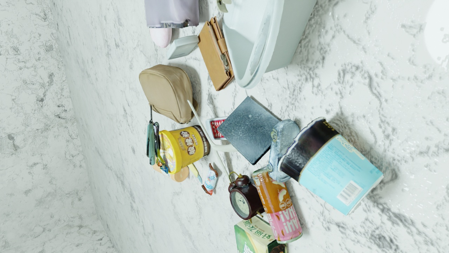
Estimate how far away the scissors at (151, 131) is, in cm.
89.0
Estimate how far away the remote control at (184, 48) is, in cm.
76.4
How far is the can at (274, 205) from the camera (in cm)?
64.3
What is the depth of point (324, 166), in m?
0.42
